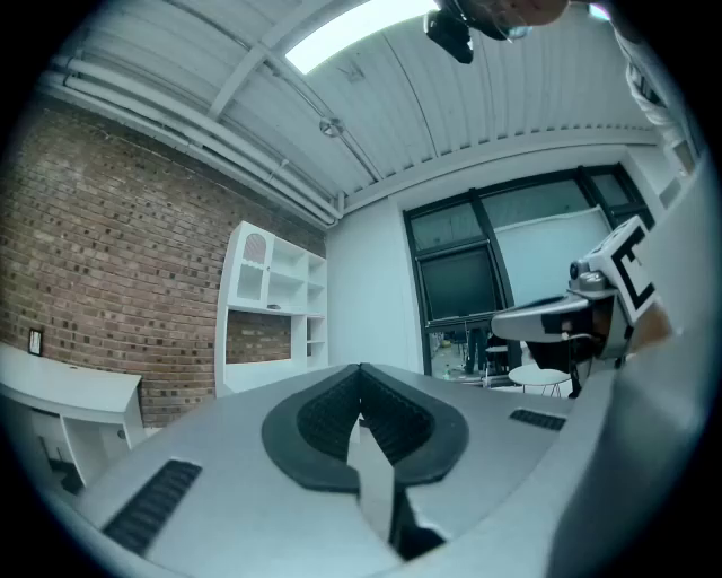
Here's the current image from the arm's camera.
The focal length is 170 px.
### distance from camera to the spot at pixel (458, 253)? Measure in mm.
1735

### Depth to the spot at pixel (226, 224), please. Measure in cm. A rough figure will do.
124

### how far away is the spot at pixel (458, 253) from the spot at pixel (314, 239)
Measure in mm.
1809

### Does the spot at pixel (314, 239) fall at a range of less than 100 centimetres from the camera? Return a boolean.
False

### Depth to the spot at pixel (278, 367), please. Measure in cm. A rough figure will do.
134

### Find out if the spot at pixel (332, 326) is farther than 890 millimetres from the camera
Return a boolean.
True

